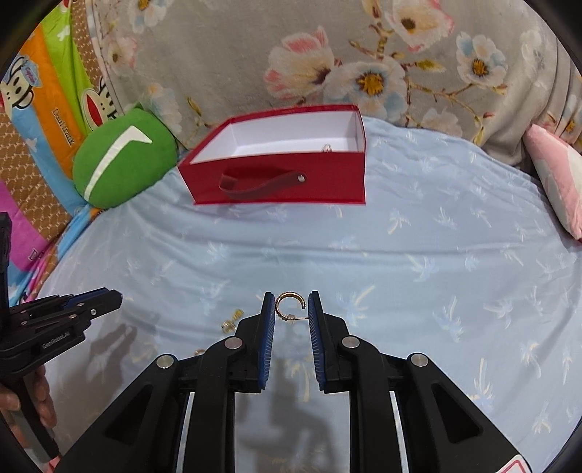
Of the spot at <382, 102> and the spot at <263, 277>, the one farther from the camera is the spot at <382, 102>.
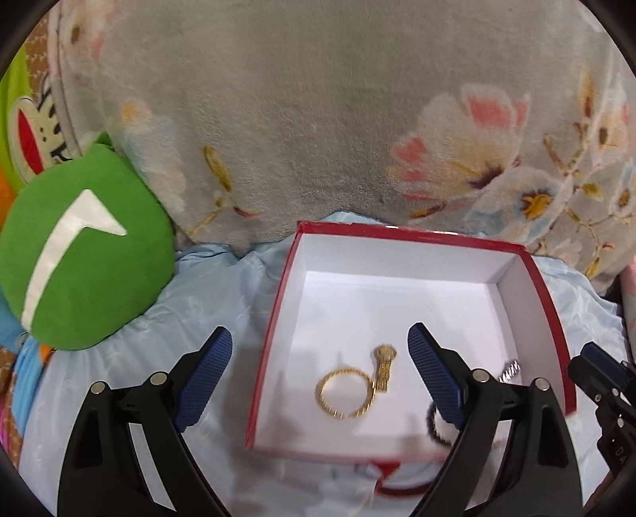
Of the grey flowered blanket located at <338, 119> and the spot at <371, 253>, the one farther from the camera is the spot at <371, 253>.
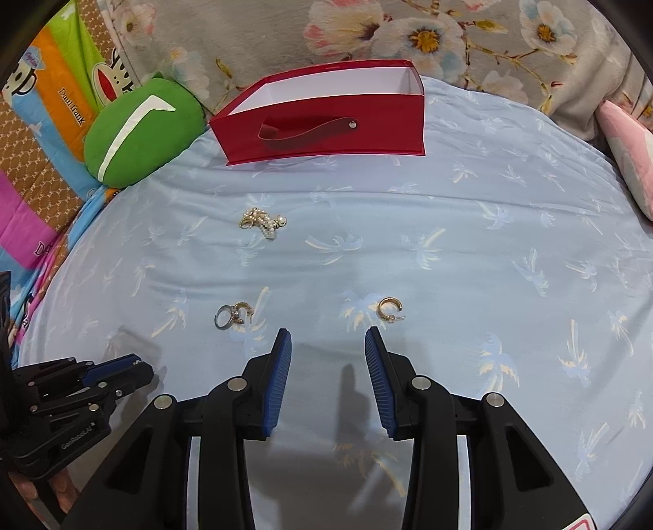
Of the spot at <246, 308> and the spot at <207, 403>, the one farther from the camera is the spot at <246, 308>.
